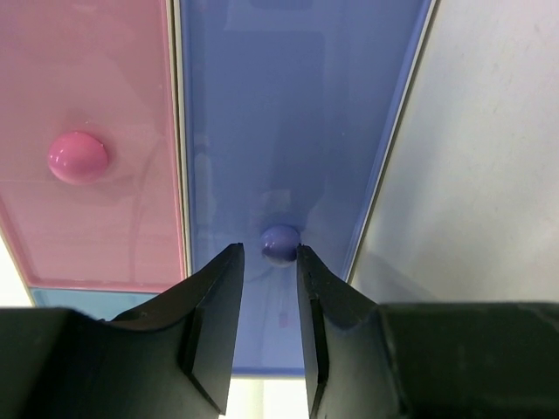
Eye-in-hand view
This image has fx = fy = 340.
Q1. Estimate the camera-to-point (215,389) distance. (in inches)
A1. Approx. 3.4 inches

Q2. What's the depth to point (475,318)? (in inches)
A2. Approx. 1.3 inches

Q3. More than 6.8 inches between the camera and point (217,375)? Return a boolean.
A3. False

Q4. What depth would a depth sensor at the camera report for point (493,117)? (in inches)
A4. Approx. 3.1 inches

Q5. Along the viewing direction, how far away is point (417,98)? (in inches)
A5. Approx. 4.6 inches

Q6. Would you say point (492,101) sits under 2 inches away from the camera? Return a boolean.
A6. False

